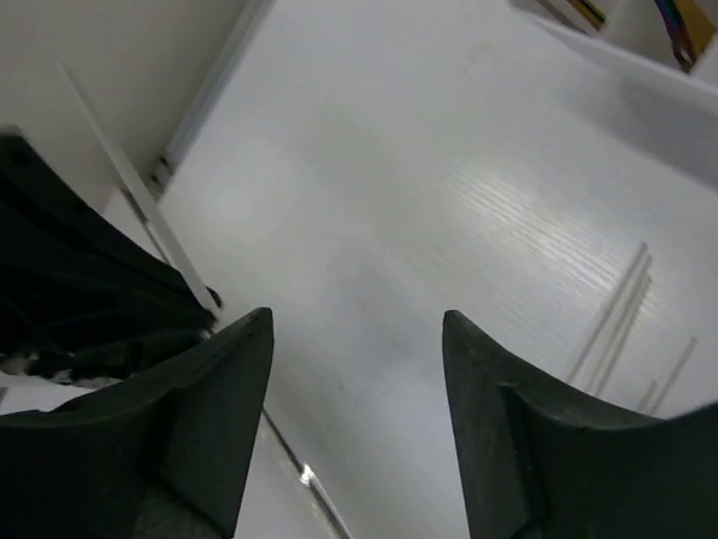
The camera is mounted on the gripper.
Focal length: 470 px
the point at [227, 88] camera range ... 60 centimeters
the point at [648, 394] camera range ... 29 centimeters
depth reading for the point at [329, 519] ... 41 centimeters
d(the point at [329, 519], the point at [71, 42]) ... 60 centimeters
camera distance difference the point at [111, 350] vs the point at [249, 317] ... 11 centimeters
